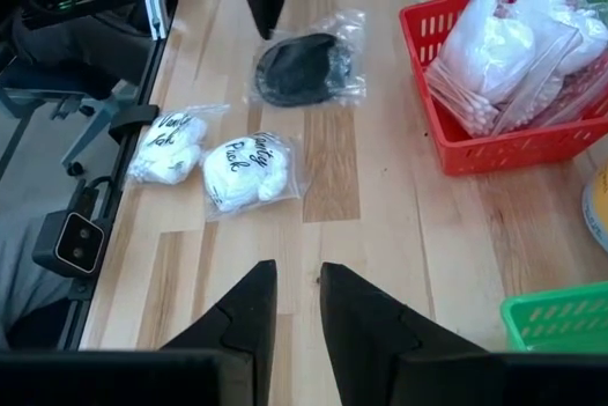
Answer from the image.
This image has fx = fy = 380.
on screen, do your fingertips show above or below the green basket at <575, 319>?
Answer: In the frame, the fingertips are above the green basket at <575, 319>.
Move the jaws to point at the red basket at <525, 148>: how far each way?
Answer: 0.166 metres right and 0.006 metres up, then it's aligned.
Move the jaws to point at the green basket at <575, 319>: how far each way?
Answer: 0.157 metres right and 0.070 metres down, then it's aligned.
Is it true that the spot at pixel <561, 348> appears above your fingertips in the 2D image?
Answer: No.
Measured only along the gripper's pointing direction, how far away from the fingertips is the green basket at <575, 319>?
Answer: That'd be 0.071 metres.
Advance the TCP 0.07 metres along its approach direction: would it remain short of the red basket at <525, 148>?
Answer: yes
